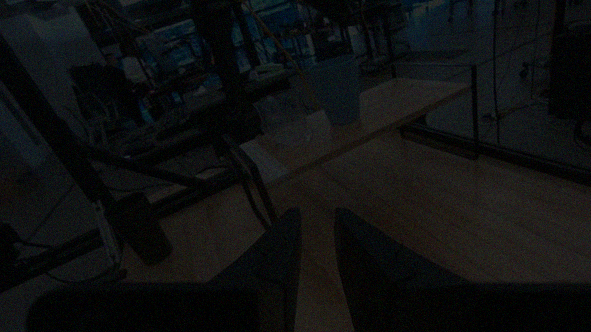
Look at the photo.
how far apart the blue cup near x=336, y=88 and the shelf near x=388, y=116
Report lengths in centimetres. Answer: About 9.9 cm.
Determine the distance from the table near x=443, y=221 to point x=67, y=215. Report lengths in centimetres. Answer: About 341.7 cm.
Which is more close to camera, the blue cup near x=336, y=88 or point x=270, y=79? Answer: The blue cup near x=336, y=88.
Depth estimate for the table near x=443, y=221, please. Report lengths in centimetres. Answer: About 45.7 cm.
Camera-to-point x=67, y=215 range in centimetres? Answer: About 285.6 cm.
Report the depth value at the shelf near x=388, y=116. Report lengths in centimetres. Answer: About 49.7 cm.
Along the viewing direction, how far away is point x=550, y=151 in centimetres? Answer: About 172.0 cm.
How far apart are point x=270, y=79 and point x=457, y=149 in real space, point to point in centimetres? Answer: About 73.1 cm.
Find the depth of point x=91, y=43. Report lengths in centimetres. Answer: About 385.6 cm.
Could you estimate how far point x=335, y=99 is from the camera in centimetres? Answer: About 49.8 cm.
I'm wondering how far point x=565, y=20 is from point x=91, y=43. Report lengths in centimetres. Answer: About 501.1 cm.
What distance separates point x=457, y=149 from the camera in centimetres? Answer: About 61.1 cm.
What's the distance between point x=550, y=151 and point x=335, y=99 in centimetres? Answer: About 187.3 cm.
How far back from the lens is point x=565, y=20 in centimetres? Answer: About 232.3 cm.
